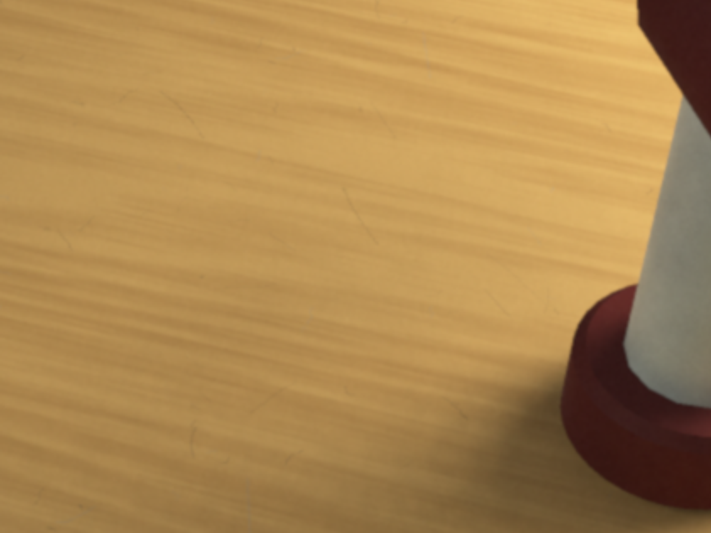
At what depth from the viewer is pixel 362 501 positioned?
66.2 cm

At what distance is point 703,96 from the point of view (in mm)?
569

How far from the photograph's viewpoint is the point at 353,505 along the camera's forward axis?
66.1 cm

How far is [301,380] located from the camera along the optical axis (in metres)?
0.700

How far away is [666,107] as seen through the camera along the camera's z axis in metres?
0.825
